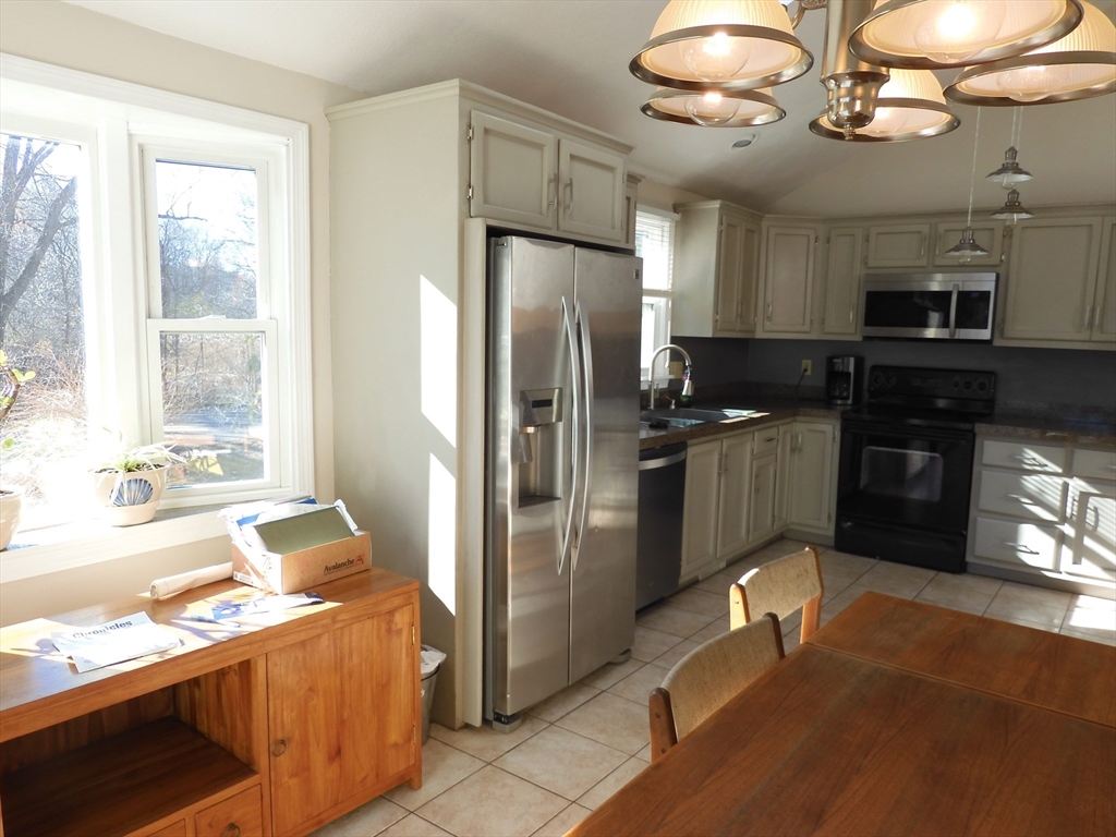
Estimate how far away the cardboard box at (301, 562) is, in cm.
240.3
